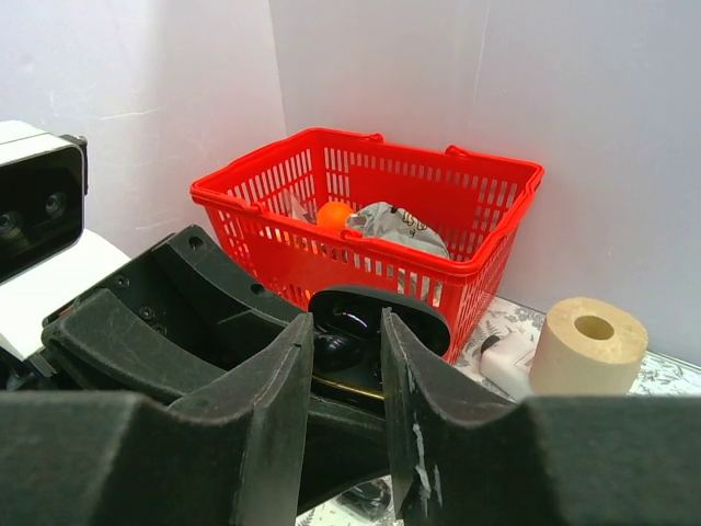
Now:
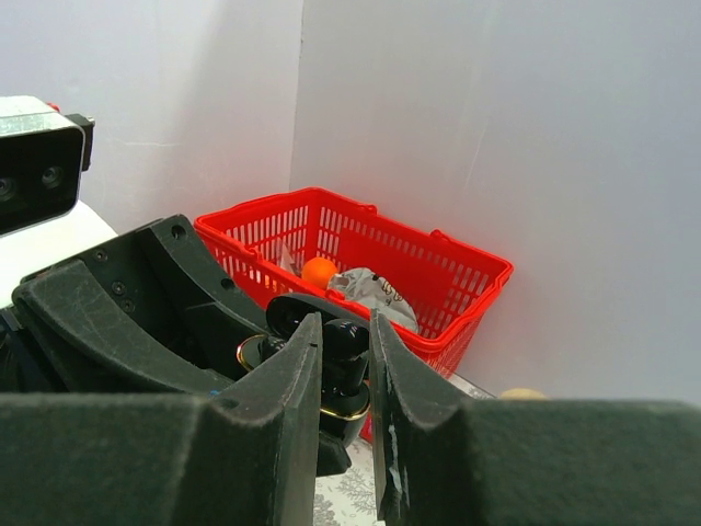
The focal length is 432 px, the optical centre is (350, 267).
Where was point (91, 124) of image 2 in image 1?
moved
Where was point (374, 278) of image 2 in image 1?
[392, 211]
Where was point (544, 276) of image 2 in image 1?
[581, 172]
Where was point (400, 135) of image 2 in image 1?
[393, 47]
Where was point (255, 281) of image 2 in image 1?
[267, 237]
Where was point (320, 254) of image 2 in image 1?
[332, 198]
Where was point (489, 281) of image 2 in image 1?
[518, 189]
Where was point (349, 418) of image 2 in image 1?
moved
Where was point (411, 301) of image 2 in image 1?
[437, 228]
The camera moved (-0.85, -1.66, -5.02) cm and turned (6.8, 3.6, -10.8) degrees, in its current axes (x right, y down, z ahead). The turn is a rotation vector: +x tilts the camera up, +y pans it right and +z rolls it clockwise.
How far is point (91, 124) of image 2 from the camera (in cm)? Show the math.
In image 1: it moved, so can't triangulate
Estimated depth ~ 17.7 cm
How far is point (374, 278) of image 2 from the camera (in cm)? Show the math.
In image 1: (392, 211)
Lens distortion: small
Corrected for the turn = (392, 211) rotated by (-6.8, -3.6, 10.8) degrees = (369, 269)
Disparity in y = 269 - 278 = -9 px, too small to triangulate
Estimated depth ~ 73.4 cm
